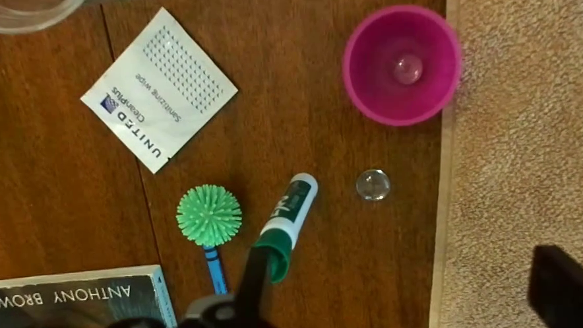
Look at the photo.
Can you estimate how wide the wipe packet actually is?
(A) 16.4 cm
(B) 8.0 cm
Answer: (B) 8.0 cm
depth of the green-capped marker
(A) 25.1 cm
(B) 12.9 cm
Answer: (A) 25.1 cm
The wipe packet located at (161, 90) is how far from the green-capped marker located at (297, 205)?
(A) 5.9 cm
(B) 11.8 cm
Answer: (B) 11.8 cm
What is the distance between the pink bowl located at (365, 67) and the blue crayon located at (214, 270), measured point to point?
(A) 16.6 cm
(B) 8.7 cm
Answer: (A) 16.6 cm
